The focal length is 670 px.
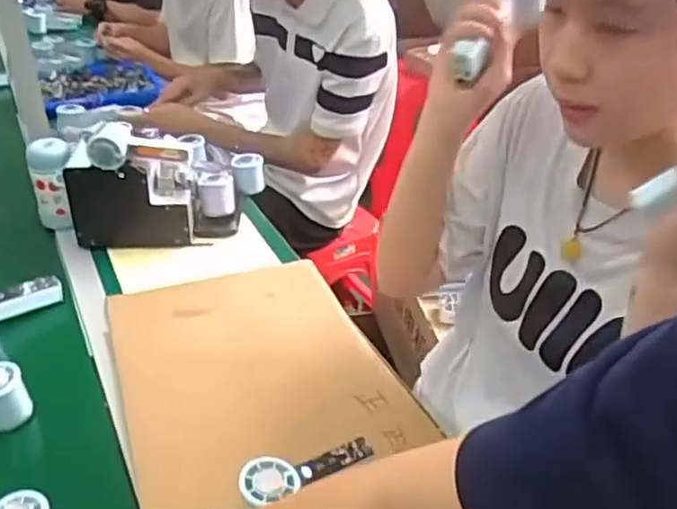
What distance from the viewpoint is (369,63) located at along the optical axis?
1.264 meters

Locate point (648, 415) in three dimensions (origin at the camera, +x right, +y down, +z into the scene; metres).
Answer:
(0.111, 0.058, 0.249)

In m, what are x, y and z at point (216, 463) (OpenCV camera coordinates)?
(-0.126, 0.215, 0.669)

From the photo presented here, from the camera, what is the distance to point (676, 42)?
516mm

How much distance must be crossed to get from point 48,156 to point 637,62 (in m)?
0.815

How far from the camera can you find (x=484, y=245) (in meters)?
0.775

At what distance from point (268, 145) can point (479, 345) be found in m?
0.680

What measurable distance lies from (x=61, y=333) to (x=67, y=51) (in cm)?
100.0

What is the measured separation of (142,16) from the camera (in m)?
2.022

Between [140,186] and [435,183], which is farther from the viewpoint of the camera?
[140,186]

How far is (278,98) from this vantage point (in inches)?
57.78

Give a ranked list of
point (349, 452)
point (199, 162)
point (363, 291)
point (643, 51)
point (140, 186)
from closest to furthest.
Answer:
point (643, 51)
point (349, 452)
point (140, 186)
point (199, 162)
point (363, 291)

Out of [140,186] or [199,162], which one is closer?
[140,186]

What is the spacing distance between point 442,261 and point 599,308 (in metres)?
0.186

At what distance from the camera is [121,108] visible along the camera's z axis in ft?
4.522

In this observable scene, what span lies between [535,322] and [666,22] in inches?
12.37

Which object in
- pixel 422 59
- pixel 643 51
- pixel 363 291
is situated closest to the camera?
pixel 643 51

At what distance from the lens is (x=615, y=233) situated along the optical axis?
644mm

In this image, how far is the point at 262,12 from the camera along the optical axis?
1.387 m

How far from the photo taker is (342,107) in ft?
4.335

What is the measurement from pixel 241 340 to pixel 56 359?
292mm

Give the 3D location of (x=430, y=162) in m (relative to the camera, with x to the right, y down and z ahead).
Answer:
(0.098, -0.099, 0.736)

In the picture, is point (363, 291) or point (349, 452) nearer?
point (349, 452)
